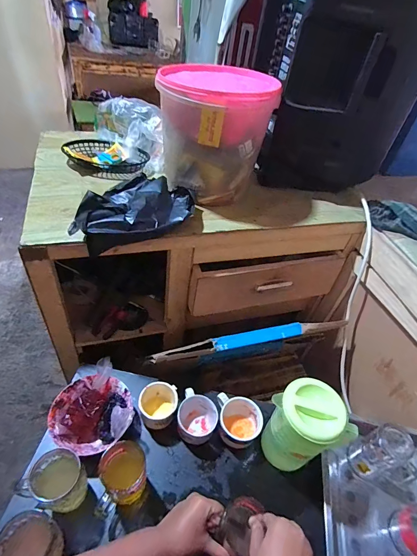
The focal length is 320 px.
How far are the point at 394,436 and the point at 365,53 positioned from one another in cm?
74.3

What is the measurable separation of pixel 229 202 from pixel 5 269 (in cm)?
182.6

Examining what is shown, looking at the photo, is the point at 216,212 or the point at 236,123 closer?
the point at 236,123

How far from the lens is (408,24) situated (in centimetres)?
59.9

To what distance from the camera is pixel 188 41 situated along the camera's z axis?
1.432 meters

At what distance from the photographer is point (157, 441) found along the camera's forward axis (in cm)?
66.2

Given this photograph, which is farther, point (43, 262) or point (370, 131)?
point (370, 131)

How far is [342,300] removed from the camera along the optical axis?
3.056 ft

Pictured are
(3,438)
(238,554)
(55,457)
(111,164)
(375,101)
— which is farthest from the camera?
(3,438)

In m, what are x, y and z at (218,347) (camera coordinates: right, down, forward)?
(0.024, 0.159, 0.734)

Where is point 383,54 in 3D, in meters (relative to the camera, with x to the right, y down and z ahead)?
(0.346, -0.442, 0.633)

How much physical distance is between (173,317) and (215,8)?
113.7 centimetres

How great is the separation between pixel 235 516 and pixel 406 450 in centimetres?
33.8

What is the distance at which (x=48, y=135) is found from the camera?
0.951m

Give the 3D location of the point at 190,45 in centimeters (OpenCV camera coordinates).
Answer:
(-8.1, -102.5, 141.3)

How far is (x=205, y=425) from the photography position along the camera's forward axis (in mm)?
692

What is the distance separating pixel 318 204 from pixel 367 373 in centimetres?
48.1

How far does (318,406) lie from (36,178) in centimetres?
80.1

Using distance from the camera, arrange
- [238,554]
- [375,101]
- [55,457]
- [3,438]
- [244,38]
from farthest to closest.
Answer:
[3,438] > [244,38] > [375,101] > [55,457] > [238,554]

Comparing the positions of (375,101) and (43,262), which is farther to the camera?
(375,101)

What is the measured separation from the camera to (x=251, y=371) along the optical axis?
947 millimetres

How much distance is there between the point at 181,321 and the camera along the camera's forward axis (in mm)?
894

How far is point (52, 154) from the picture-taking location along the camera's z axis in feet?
2.850
